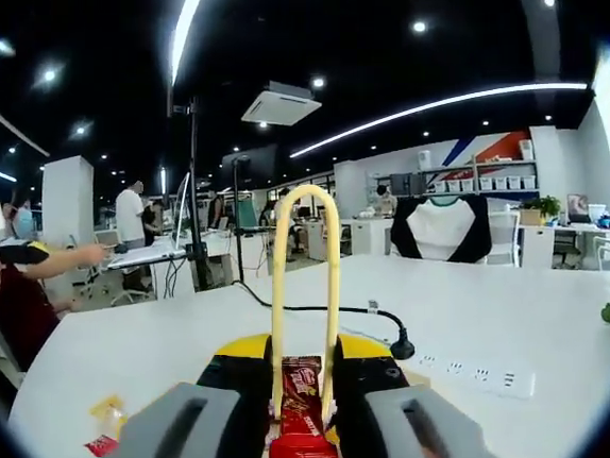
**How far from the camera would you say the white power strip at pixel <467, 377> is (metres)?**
roughly 0.17 metres

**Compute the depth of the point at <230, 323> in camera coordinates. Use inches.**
roughly 16 inches

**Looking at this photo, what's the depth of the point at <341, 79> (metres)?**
roughly 2.68 metres

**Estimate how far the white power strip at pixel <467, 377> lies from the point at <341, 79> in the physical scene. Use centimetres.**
roughly 346 centimetres

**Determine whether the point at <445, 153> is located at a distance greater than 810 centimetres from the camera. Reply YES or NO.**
NO

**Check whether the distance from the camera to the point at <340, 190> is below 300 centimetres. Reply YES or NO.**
NO

